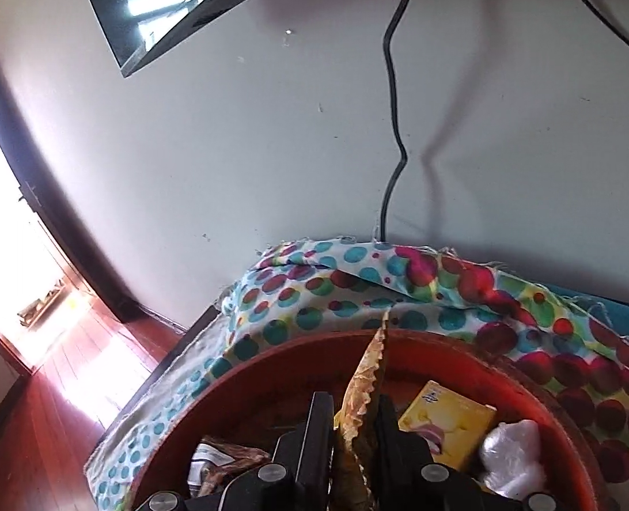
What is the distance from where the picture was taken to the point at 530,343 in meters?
0.235

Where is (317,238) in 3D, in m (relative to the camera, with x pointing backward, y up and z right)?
(-0.460, 0.022, 0.003)

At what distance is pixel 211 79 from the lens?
391 mm

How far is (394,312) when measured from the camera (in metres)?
0.303

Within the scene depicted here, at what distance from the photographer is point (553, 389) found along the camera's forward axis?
19.4cm

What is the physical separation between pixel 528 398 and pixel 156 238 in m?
0.900

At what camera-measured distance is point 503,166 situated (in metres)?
0.252

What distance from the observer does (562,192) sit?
22.8 centimetres

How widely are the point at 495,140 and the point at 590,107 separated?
0.276 feet

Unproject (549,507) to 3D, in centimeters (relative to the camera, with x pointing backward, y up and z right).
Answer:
(-4.9, -5.3, 5.0)

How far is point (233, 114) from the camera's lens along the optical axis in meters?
0.411

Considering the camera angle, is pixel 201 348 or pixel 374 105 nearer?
pixel 374 105

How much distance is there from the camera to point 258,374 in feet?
0.916

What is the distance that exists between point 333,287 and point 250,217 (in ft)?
0.784

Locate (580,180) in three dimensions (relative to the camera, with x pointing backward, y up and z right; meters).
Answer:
(-0.211, 0.068, 0.199)

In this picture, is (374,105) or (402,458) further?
(374,105)

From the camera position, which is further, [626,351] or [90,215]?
[90,215]

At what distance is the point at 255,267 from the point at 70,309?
2997mm

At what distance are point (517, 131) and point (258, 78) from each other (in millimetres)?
264

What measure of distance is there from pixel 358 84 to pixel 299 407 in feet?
0.928

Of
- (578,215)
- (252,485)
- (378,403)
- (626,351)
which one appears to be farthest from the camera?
(578,215)

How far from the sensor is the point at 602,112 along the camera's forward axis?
0.561ft

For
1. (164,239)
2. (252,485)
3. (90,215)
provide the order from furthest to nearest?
(90,215) > (164,239) > (252,485)
